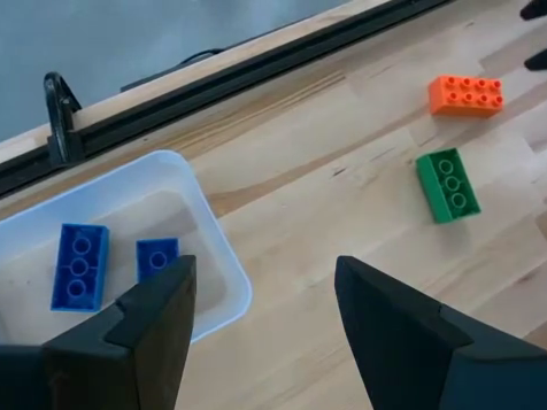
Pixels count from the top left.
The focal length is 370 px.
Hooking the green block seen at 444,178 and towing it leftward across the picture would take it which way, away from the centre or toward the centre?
Toward the centre
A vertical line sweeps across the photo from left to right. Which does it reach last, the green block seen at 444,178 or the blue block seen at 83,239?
The green block
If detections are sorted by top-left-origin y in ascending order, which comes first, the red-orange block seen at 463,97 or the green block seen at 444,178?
The red-orange block
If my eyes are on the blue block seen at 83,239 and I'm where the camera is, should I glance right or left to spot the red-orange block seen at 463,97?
Right
